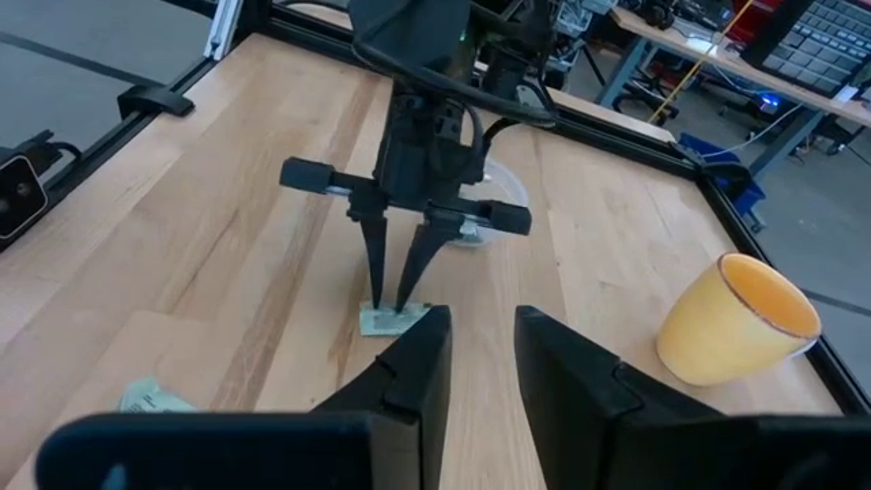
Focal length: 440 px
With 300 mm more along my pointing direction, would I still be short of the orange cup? No.
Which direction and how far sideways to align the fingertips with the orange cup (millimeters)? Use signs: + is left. -219
